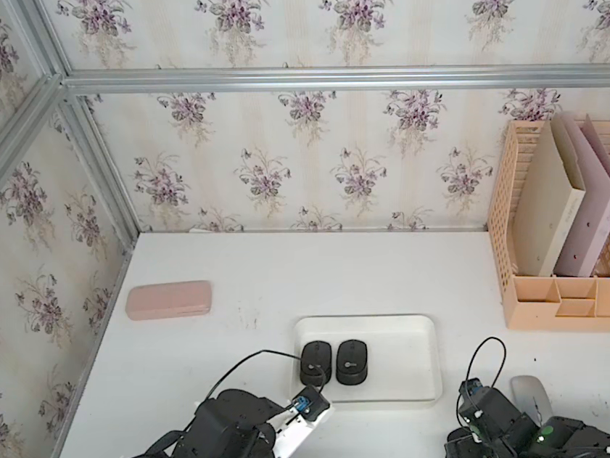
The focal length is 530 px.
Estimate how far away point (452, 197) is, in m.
1.21
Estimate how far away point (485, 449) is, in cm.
76.5
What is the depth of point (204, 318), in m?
1.07
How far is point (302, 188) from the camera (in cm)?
118.0
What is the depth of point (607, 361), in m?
1.01
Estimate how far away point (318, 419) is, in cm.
61.8
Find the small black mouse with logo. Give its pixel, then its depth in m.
(317, 361), 0.979 m
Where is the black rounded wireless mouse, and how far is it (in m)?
(351, 361), 0.970 m
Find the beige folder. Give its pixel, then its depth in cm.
(549, 187), 102.5 cm
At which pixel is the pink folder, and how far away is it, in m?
(606, 191), 0.894 m
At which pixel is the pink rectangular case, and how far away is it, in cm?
(194, 298), 109.0 cm
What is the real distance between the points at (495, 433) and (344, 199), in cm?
68.1
